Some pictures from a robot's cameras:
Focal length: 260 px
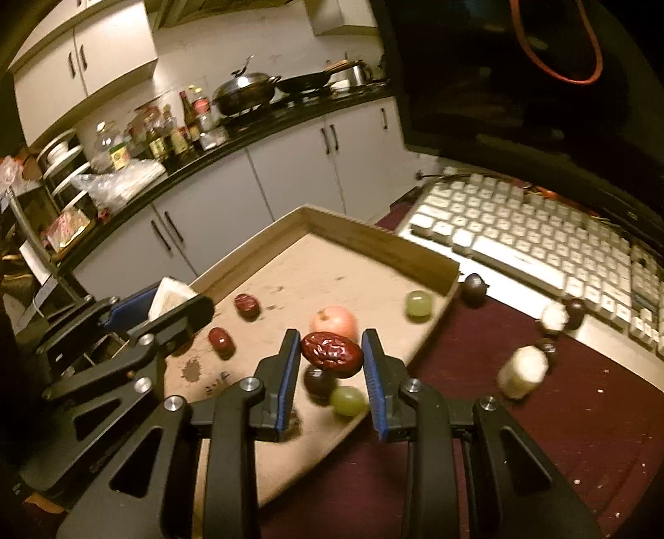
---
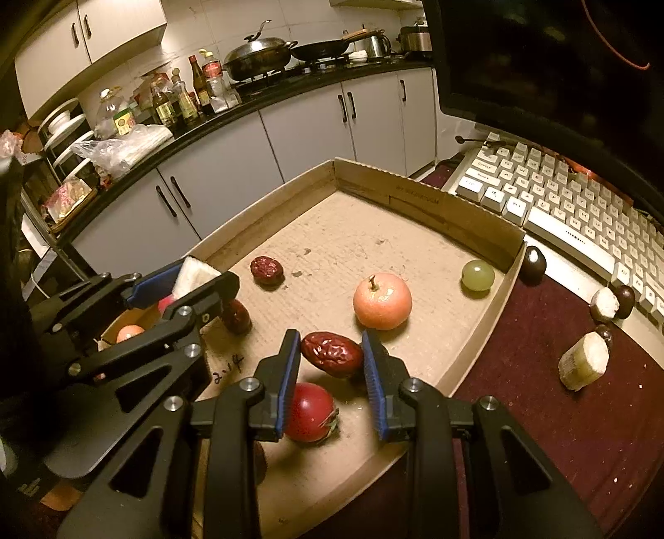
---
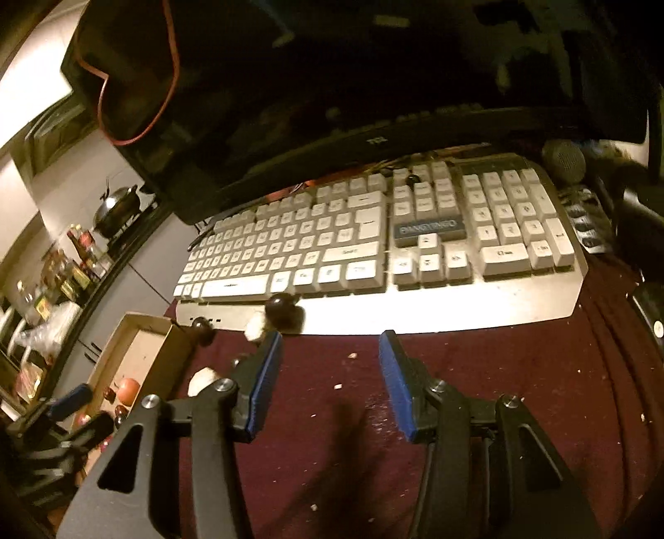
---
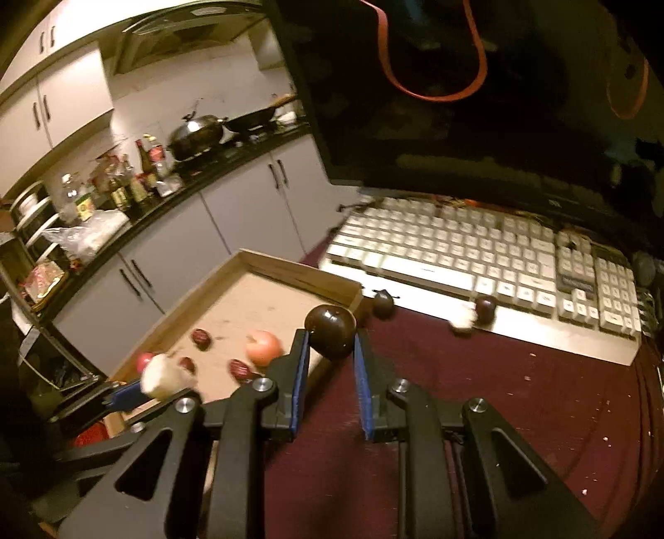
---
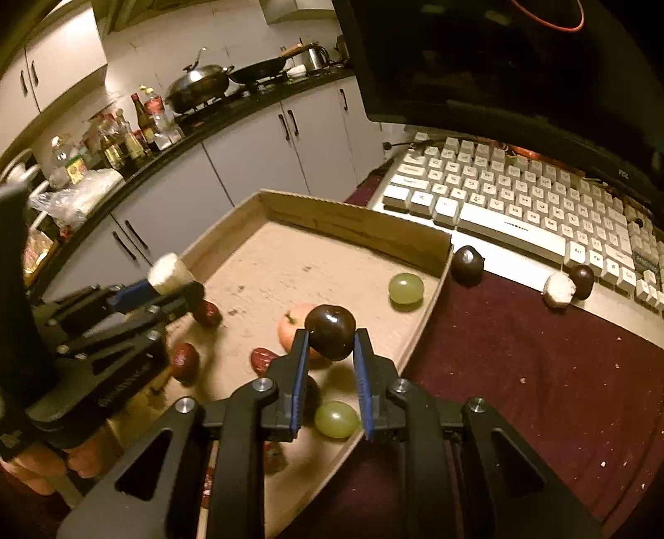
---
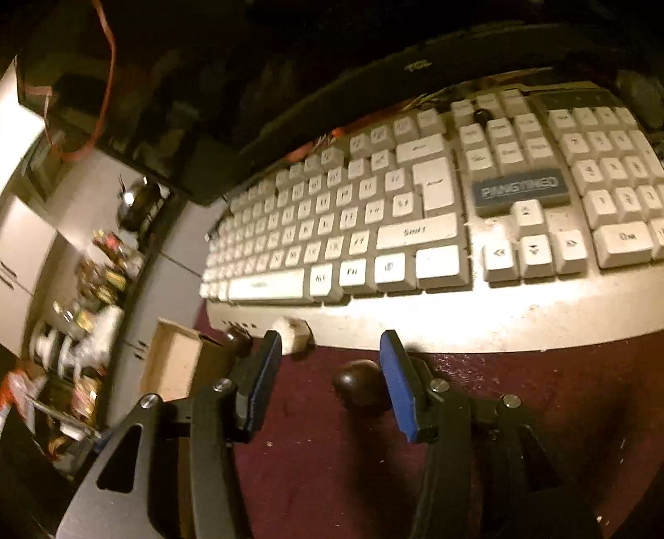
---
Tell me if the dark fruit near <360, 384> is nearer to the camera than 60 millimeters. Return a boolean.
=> False
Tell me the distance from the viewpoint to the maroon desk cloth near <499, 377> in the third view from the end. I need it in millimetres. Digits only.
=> 175
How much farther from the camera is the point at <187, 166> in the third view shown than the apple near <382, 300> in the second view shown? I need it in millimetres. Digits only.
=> 155
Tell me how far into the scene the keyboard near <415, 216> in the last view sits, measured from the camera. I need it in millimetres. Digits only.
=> 131
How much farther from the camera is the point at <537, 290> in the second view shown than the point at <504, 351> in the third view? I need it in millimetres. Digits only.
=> 32
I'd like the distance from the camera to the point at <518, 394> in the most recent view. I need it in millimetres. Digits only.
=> 81
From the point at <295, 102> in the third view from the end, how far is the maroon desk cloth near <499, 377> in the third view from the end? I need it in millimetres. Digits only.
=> 1905
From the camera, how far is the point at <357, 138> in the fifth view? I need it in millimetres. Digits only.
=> 1311
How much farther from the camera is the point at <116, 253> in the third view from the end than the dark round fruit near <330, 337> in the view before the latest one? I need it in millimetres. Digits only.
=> 530
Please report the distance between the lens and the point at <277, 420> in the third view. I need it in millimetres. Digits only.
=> 151
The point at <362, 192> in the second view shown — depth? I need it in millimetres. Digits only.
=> 248
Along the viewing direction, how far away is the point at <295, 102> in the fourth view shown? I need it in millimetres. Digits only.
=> 1508
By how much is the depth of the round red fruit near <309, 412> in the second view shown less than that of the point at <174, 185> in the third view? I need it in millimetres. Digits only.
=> 224
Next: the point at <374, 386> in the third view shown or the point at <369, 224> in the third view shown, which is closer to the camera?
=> point at <374, 386> in the third view shown
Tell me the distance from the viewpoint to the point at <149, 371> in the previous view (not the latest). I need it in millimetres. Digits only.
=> 84
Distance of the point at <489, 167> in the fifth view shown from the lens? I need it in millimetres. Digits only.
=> 210
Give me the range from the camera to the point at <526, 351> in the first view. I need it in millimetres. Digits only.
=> 130
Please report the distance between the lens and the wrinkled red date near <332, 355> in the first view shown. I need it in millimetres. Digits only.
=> 109
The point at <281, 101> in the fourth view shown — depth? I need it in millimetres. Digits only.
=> 1070
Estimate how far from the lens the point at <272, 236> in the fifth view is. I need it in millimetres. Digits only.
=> 254
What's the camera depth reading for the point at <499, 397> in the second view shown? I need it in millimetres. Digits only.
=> 115
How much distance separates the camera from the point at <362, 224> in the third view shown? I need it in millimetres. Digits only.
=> 208
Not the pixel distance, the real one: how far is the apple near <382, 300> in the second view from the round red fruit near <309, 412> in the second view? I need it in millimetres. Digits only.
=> 71
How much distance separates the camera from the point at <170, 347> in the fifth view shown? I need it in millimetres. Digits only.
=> 188
